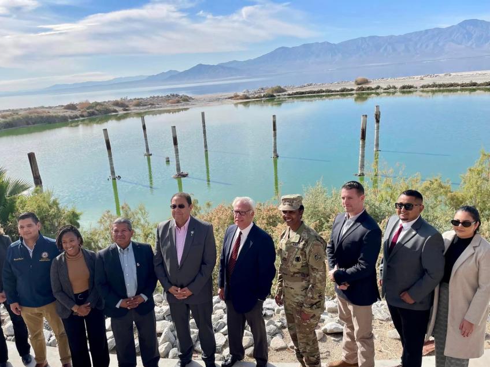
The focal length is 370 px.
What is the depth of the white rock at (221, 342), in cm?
468.8
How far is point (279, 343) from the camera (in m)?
4.51
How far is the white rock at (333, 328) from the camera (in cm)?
468.4
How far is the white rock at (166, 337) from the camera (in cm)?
476.2
